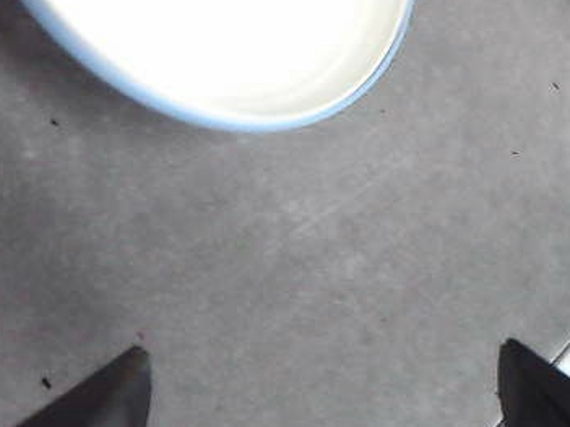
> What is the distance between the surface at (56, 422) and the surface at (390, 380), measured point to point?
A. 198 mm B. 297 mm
B
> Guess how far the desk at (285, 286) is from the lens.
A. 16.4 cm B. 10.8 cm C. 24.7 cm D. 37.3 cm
D
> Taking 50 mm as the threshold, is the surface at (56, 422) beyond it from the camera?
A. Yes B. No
A
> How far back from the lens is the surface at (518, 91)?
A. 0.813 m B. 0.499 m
B
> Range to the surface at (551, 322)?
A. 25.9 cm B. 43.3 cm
B
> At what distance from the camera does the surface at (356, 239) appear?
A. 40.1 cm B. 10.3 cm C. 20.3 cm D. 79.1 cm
A
